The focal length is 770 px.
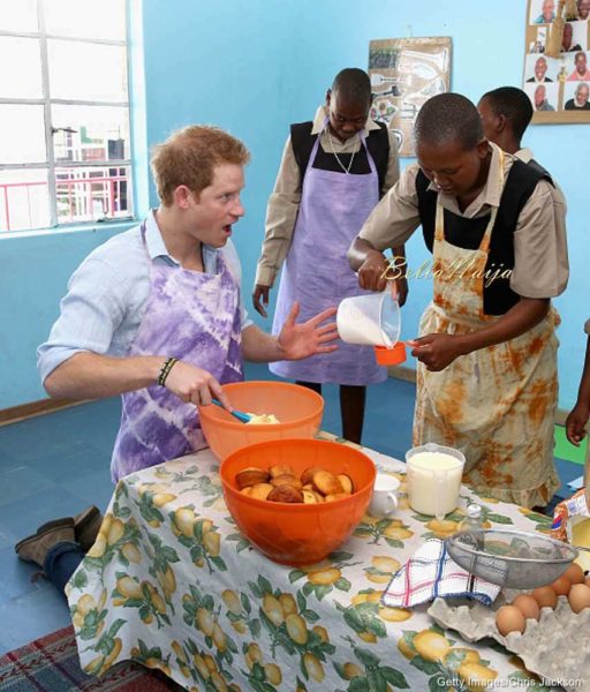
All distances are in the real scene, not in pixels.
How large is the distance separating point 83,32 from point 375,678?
365 centimetres

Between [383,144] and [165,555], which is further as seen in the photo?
[383,144]

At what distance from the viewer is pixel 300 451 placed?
1449 millimetres

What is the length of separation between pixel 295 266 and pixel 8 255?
146 cm

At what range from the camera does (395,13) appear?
4164 mm

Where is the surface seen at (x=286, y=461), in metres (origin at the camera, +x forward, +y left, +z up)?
(1.45, 0.02, -0.22)

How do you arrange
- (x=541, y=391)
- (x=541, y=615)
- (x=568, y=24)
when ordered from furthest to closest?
(x=568, y=24) > (x=541, y=391) > (x=541, y=615)

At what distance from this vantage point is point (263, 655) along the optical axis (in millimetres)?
1338

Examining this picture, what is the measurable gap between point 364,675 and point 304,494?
0.93ft

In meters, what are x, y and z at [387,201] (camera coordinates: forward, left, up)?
(2.12, -0.26, 0.40)

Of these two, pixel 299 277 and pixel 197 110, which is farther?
pixel 197 110

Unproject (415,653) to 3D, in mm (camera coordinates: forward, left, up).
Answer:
(1063, -167, -425)

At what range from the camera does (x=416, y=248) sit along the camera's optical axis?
4328mm

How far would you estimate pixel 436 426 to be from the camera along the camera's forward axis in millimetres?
2090

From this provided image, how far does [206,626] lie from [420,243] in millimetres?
3154

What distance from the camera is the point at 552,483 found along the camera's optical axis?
6.93 ft

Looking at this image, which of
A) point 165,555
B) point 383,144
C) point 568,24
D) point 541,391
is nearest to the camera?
point 165,555

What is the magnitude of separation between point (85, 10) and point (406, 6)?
167 centimetres

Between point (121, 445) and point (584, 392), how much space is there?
1.19 meters

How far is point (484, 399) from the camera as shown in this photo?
2000 millimetres

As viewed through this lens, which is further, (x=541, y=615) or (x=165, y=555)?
(x=165, y=555)

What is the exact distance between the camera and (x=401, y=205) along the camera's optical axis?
2.08 meters

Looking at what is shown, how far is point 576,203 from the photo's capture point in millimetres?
3637
